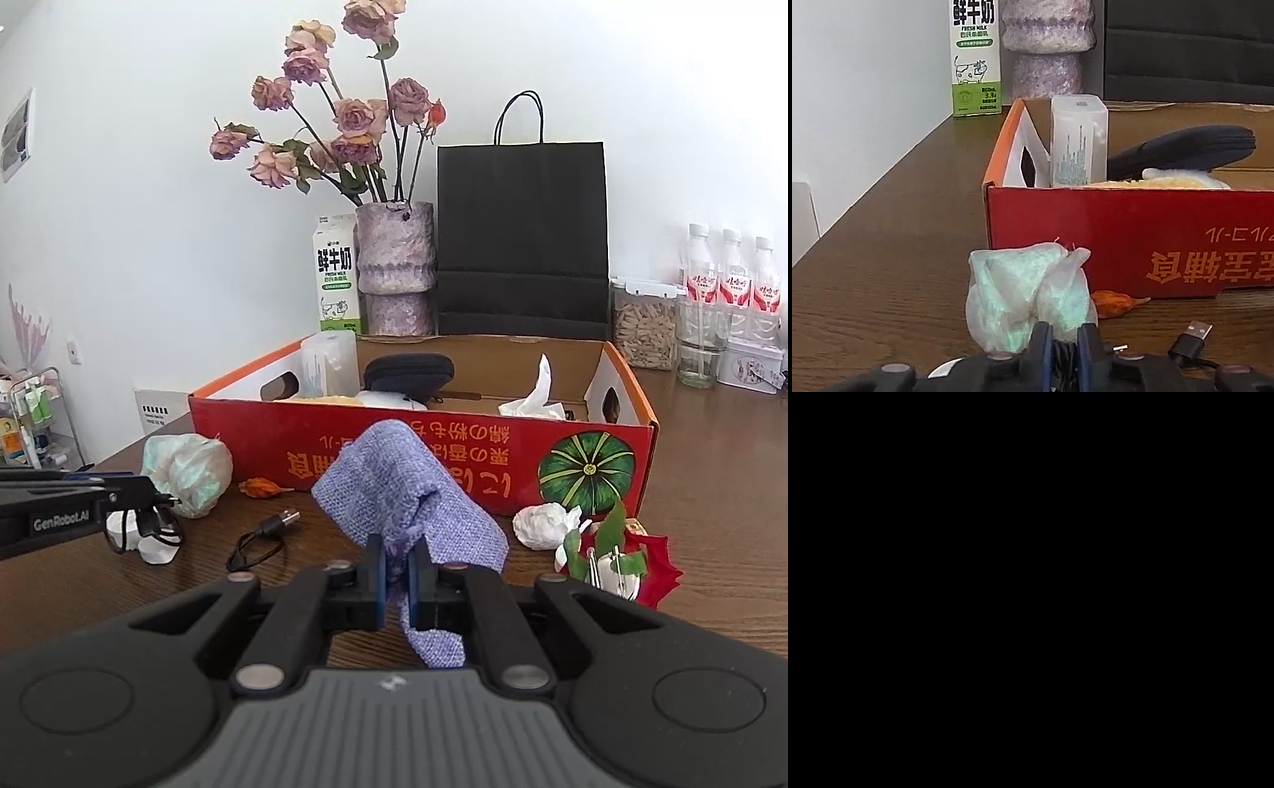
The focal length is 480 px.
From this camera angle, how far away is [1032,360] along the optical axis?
0.10 meters

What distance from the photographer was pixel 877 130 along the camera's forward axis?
0.85m

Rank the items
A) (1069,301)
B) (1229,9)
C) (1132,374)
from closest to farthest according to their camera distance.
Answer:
(1132,374) → (1069,301) → (1229,9)

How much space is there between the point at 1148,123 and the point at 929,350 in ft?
1.03

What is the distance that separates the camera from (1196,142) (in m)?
0.32

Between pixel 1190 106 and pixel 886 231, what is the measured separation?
0.30 metres

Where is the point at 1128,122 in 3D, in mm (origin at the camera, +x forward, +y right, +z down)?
(461, 93, -72)

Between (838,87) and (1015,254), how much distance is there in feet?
2.46

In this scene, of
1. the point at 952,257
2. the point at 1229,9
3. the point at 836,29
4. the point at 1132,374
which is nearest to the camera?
the point at 1132,374

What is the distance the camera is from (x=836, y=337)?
250 mm

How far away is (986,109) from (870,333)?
50.0 cm

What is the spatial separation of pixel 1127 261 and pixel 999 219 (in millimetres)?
73

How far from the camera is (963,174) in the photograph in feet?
1.58

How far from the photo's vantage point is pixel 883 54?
2.608ft

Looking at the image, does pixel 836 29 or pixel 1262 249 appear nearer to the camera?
pixel 1262 249

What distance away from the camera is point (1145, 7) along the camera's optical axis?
60.9 cm

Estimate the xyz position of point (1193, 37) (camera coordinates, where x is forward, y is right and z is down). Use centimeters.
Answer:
(61.2, 21.6, -22.0)

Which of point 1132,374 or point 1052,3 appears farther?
point 1052,3

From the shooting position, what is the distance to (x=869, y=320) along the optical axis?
0.27 meters

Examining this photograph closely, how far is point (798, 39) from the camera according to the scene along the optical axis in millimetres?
802

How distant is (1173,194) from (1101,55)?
0.50m

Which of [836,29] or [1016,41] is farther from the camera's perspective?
[836,29]

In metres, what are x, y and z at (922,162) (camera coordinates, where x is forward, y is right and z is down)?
(0.523, -0.121, -0.037)
